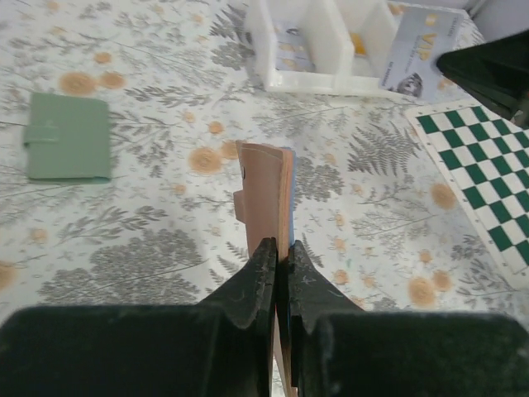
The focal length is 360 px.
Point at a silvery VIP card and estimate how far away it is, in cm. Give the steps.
Position in the image: (430, 26)
Edge pixels: (394, 41), (438, 56)
Apparent size = sqrt((438 - 394)**2 + (56 - 41)**2) = 46 px
Actual size ~ 4.3 cm
Distance = focal length * actual size / apparent size = 360 * 4.3 / 46 = 33.7 cm
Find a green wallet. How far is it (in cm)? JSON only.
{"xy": [67, 131], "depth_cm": 38.2}
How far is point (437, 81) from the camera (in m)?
0.329
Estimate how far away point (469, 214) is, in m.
0.556
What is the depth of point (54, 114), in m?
0.383
